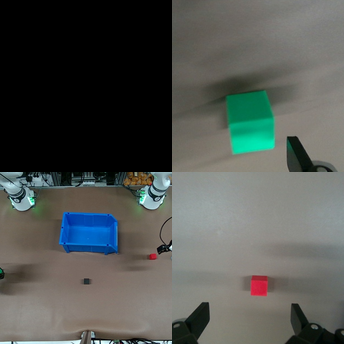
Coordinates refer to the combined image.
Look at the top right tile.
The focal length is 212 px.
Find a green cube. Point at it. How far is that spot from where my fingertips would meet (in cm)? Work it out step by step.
Where the fingertips would meet: pixel (224, 139), depth ≈ 16.4 cm
Green cube: pixel (250, 121), depth ≈ 16.1 cm
Forward = object depth - fingertip depth = 16.1 - 16.4 = -0.3 cm
Right of the fingertips ≈ 2.0 cm
Down from the fingertips ≈ -1.5 cm
Total distance = √(forward² + right² + down²) = √((-0.3)² + 2.0² + (-1.5)²) = 2.5 cm
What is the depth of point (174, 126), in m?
0.209
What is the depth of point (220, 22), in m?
0.161
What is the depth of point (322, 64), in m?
0.190
